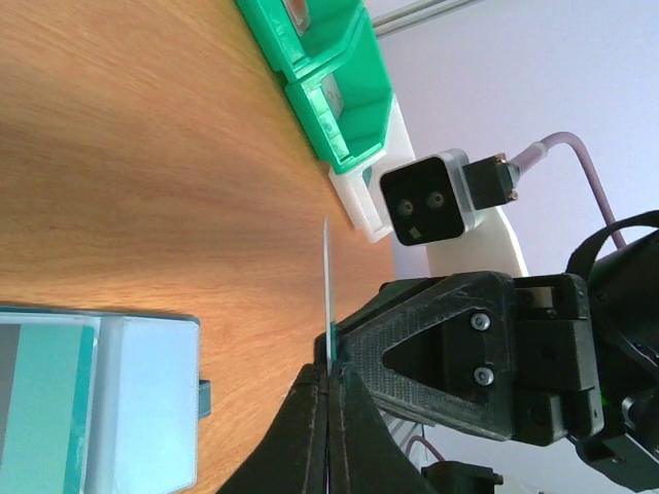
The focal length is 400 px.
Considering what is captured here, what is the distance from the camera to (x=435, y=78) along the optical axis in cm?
76.5

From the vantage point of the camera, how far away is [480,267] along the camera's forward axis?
201 millimetres

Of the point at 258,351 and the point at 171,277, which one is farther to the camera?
the point at 258,351

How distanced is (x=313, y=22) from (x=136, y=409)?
0.471m

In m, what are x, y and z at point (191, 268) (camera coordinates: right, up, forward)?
(-0.096, -0.017, 0.284)

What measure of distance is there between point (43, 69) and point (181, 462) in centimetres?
22.8

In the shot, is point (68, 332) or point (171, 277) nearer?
point (68, 332)

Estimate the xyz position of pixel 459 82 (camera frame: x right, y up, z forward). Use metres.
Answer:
(0.248, 0.299, 0.743)

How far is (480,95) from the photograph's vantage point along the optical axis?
2.378ft

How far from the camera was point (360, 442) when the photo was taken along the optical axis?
0.060m

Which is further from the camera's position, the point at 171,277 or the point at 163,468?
the point at 171,277

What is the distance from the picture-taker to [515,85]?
0.700m

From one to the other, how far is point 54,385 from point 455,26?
0.833m

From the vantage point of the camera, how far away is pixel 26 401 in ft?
0.564

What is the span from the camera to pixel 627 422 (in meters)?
0.215

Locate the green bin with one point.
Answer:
(330, 72)

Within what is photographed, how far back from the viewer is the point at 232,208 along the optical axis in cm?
33.5

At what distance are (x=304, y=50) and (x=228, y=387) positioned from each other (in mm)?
319
